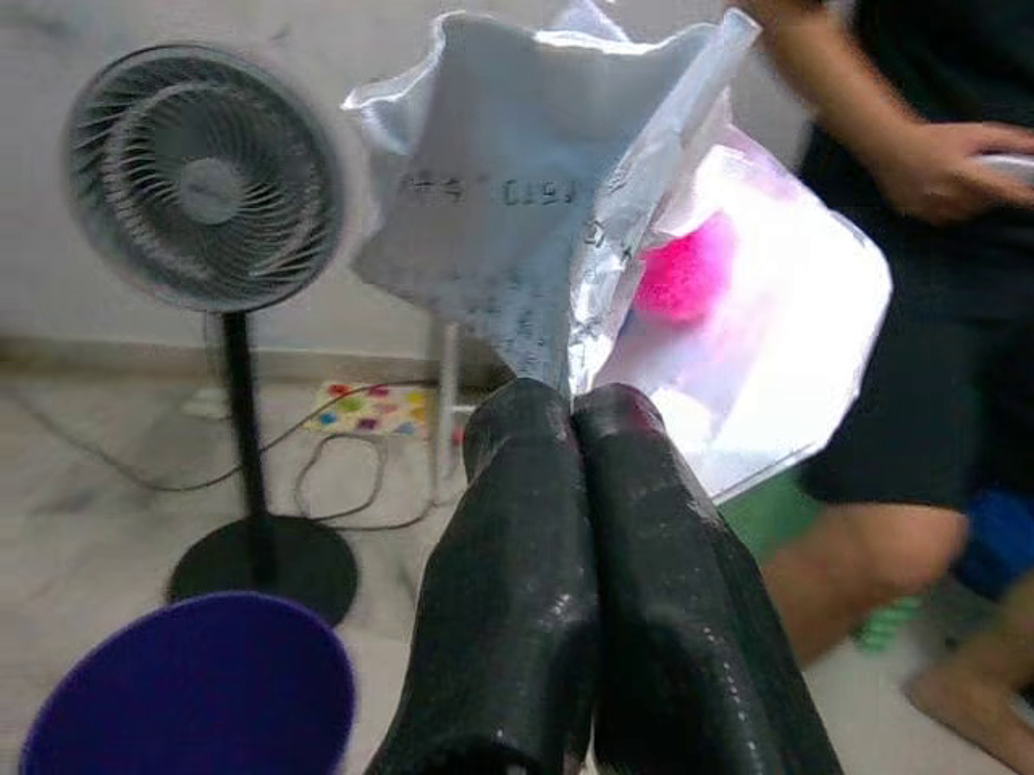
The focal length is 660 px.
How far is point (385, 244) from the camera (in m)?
0.14
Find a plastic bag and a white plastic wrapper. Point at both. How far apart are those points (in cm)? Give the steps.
Plastic bag: at (752, 386), depth ≈ 13.0 cm
White plastic wrapper: at (529, 149), depth ≈ 12.3 cm
Offset in the image plane ≈ 6.2 cm
Depth offset = 13.0 - 12.3 = 0.7 cm
Total distance = sqrt(offset in the image plane^2 + depth offset^2) = sqrt(6.2^2 + 0.7^2) = 6.2 cm
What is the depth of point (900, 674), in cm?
98.9
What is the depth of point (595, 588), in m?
0.06
